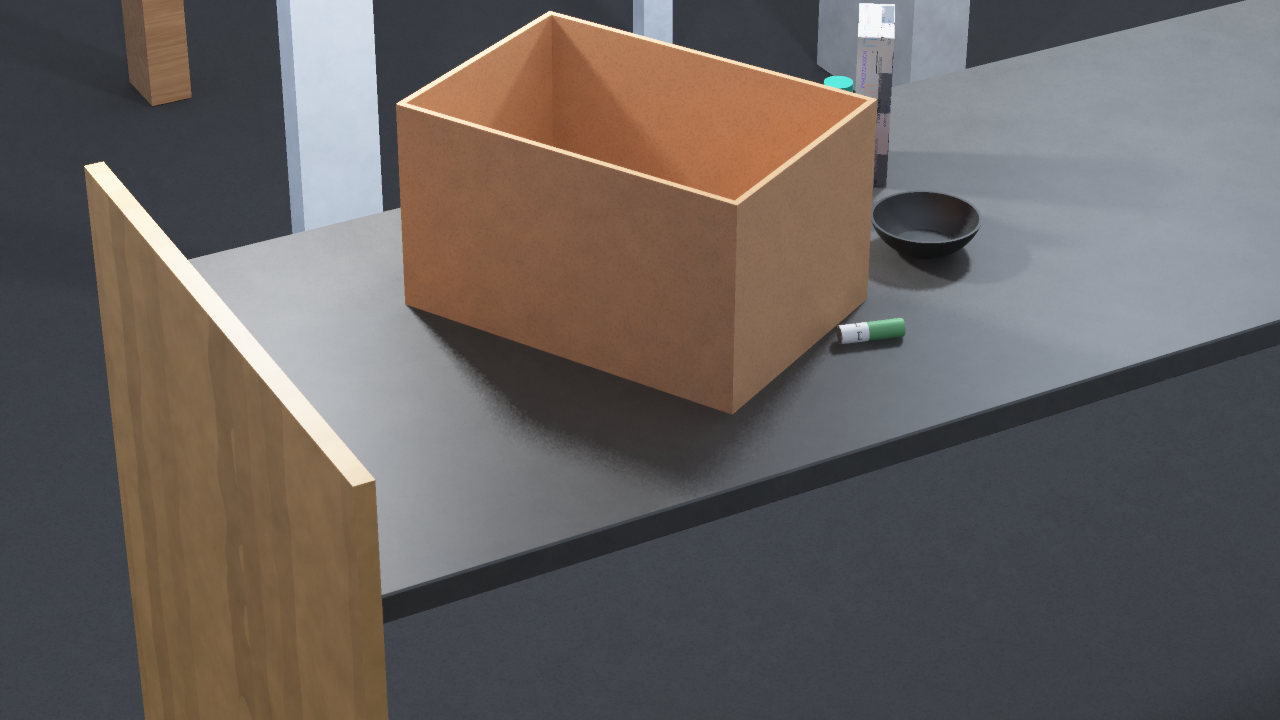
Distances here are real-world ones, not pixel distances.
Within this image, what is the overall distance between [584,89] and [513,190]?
26.9cm

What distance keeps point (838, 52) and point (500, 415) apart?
9.149ft

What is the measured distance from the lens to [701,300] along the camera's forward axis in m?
2.587

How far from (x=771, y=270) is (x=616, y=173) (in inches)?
6.75

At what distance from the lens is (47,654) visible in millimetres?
3777

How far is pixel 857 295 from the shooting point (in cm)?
279.3

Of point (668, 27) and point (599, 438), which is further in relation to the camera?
point (668, 27)

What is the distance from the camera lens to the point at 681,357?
8.632 ft

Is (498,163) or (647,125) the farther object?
(647,125)

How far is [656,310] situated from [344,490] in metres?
0.428

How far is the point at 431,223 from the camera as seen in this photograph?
107.64 inches

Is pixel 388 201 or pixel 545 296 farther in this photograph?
pixel 388 201

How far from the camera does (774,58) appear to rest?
17.742ft

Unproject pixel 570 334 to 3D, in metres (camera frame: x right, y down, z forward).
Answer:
(-0.066, -0.024, 2.697)

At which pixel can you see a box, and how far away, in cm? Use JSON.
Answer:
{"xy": [877, 74], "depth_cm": 295.6}

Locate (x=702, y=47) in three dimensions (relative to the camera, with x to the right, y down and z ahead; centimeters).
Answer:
(12.1, -60.4, 545.0)

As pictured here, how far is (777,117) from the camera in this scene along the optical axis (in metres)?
2.769

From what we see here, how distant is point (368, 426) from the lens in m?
2.608
